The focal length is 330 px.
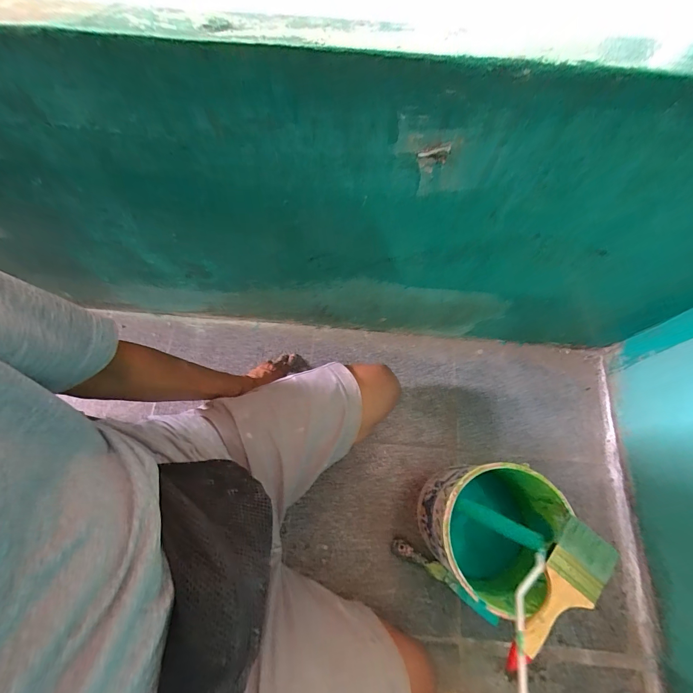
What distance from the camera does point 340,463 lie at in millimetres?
639

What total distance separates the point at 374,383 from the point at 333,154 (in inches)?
13.36

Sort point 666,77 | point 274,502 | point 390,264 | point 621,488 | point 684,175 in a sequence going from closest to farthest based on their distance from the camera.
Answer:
point 666,77
point 684,175
point 274,502
point 390,264
point 621,488

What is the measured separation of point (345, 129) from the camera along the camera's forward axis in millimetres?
319

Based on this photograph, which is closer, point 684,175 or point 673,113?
point 673,113

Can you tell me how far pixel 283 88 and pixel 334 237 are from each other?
18.6 centimetres

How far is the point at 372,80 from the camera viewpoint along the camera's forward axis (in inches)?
10.72

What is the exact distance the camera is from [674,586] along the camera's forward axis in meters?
0.512

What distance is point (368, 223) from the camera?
0.421m

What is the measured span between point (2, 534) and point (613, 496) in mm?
854

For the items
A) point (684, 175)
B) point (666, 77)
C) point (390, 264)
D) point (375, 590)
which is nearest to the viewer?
point (666, 77)

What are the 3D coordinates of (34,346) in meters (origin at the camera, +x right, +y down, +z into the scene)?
(-0.227, 0.000, 0.241)

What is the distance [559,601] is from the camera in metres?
0.399

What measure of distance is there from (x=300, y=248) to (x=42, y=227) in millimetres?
375

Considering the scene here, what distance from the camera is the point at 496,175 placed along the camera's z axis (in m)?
0.340

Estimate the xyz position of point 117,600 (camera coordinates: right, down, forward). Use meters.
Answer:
(-0.171, 0.189, 0.248)

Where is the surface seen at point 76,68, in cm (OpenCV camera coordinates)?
(-21.7, -22.4, 26.7)

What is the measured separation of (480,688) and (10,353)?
0.764m

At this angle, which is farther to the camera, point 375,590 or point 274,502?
point 375,590

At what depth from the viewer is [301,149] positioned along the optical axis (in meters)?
0.346

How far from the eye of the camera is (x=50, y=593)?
225 mm

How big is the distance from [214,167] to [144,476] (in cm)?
32.6

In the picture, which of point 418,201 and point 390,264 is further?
point 390,264
